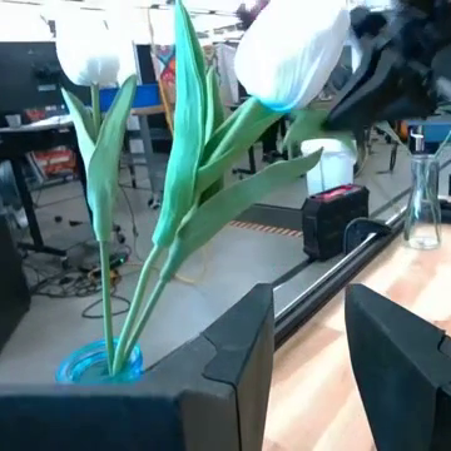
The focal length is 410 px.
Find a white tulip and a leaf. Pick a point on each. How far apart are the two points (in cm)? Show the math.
White tulip: at (88, 48), depth: about 24.0 cm
Leaf: at (229, 202), depth: about 20.0 cm
Difference in the image plane: about 13.0 cm
Depth difference = 24.0 - 20.0 = 4.0 cm
Straight-line distance = sqrt(difference in the image plane^2 + depth difference^2) = sqrt(13.0^2 + 4.0^2) = 13.6 cm
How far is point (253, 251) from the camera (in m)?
2.874
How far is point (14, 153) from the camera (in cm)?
270.1
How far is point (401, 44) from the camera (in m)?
0.302
